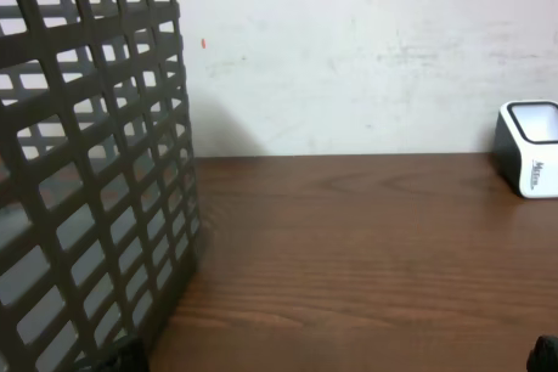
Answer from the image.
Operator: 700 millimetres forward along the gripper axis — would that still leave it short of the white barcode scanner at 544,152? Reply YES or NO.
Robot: NO
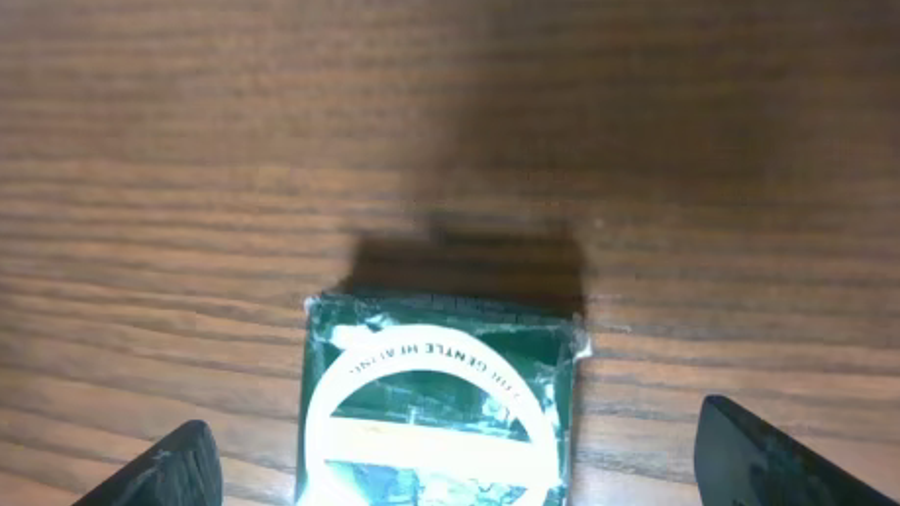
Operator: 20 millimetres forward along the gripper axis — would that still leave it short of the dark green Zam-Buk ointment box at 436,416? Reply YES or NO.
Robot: YES
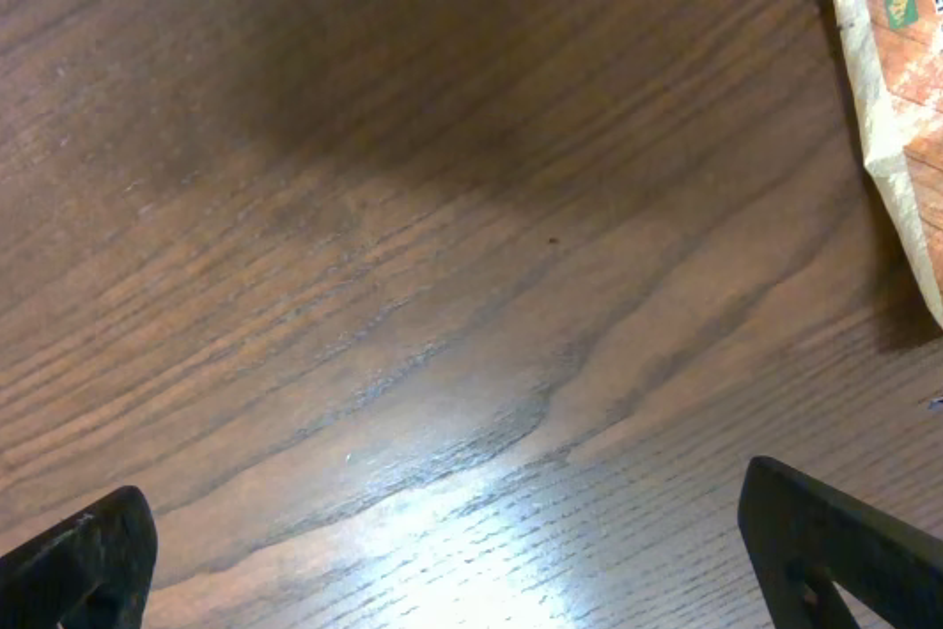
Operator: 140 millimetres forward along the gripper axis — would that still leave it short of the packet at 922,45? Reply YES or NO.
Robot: NO
